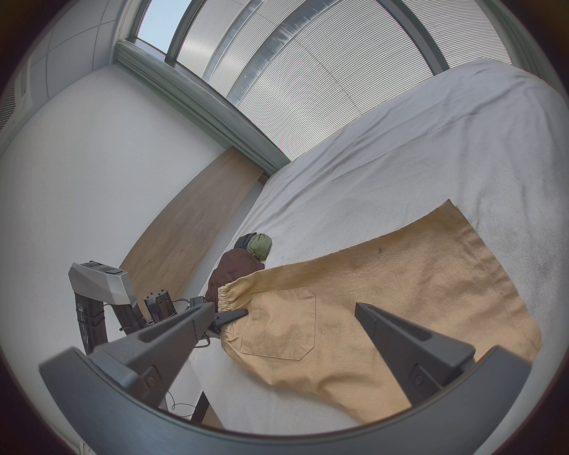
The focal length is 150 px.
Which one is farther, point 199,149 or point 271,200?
point 199,149

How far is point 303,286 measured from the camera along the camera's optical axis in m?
0.27

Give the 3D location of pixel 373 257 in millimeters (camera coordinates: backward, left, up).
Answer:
(-222, -143, -47)

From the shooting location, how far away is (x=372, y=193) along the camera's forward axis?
330 millimetres

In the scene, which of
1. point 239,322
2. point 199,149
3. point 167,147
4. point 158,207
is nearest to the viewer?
point 239,322

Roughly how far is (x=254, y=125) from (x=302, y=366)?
153.2 centimetres

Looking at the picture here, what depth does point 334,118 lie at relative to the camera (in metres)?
0.96

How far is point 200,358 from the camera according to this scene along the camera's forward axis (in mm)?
389

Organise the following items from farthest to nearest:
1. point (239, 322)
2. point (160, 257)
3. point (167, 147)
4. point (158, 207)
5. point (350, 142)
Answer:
point (167, 147) > point (158, 207) > point (160, 257) > point (350, 142) > point (239, 322)

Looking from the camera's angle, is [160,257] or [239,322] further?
[160,257]

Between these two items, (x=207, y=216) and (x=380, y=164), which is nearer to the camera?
(x=380, y=164)

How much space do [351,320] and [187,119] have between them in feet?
5.91

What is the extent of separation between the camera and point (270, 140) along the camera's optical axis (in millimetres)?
1265

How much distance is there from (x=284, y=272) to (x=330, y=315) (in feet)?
0.37

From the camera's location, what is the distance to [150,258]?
0.70m

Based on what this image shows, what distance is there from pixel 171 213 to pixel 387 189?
1.09 meters

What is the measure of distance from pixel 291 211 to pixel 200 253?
0.67 m

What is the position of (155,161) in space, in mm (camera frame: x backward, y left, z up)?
(-876, 952, 488)

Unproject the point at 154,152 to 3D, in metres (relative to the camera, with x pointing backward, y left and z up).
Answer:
(-0.879, 0.989, 0.572)

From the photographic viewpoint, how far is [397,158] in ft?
1.06

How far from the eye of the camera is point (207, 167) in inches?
42.69

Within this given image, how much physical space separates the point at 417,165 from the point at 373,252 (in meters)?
0.24

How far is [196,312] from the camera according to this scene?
72mm
